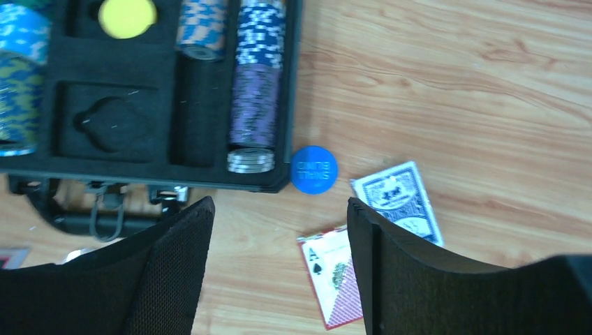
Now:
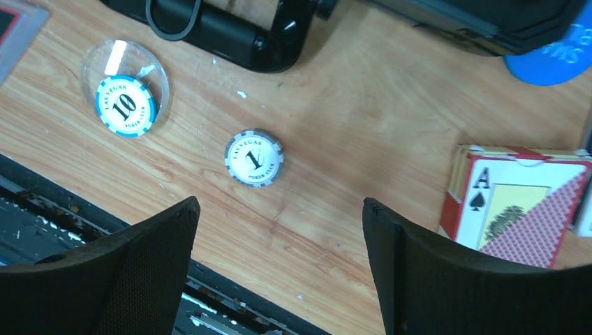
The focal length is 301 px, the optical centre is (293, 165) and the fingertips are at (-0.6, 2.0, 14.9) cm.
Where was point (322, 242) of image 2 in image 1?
out of view
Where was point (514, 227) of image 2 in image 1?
[346, 275]
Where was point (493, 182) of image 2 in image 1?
[319, 254]
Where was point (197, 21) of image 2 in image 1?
[122, 225]
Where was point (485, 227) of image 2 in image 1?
[331, 283]
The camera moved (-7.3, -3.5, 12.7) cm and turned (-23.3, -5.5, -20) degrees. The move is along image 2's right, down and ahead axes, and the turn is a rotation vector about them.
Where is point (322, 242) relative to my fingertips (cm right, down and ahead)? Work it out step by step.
Match in image 1: out of view, so can't triangulate
Estimated depth ~ 22.3 cm
Right of the camera = (x - centre x) * depth / focal length = (322 - 293) * 22.3 / 301 = 2.1 cm
Down from the camera = (y - centre y) * depth / focal length = (242 - 165) * 22.3 / 301 = 5.7 cm
Offset = (right, down, depth) - fingertips = (2.1, 5.7, 22.3) - (-0.6, 2.0, 14.9) = (2.7, 3.7, 7.4) cm
Between the fingers? no
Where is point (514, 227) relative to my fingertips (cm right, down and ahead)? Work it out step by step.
Match in image 1: (346, 275)
Lens distortion: small
With the camera's turn undone = (346, 275) rotated by (23.3, 5.5, 20) degrees = (353, 167)
Parallax in x = 353 - 514 = -161 px
Pixels from centre = 353 - 293 = 60 px
Depth = (focal length * move right - pixels from centre * move ahead) / parallax = (301 * (-7.3) - 60 * 12.7) / (-161) = (-2197.3 - 762) / (-161) = -2959.3 / (-161) = 18.4 cm
Right of the camera ~ 13.7 cm
Down from the camera ~ 3.8 cm
Offset = (right, down, depth) - fingertips = (13.7, 3.8, 18.4) - (-0.6, 2.0, 14.9) = (14.3, 1.8, 3.5) cm
Between the fingers? no
